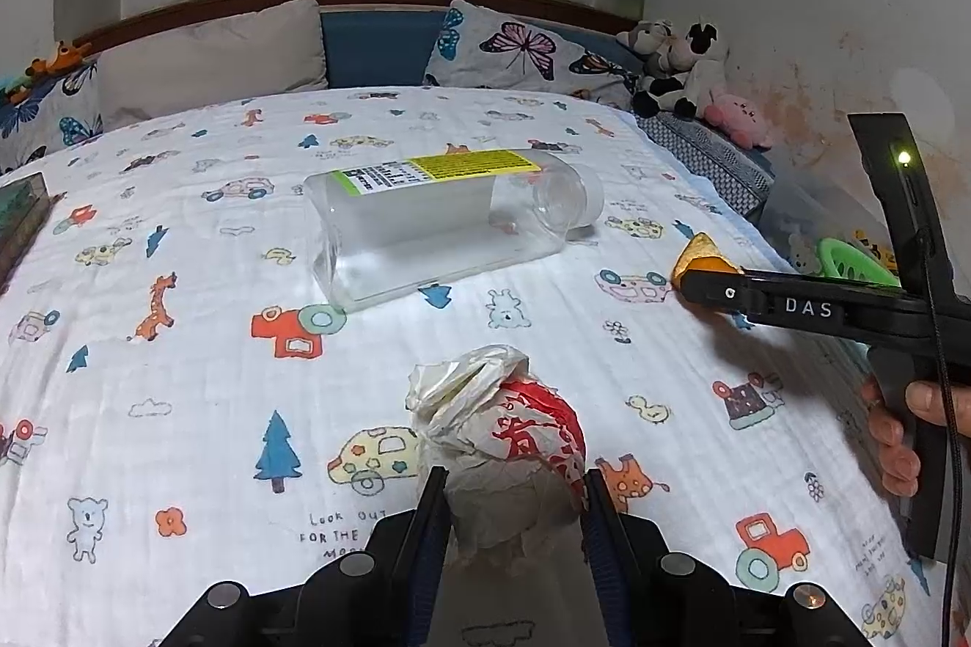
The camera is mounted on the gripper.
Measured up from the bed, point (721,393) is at 0 inches.
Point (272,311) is 0 inches above the bed.
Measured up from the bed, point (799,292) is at 3 inches.
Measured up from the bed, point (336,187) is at 2 inches.
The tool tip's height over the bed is 1 inch.
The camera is 6 inches above the bed.
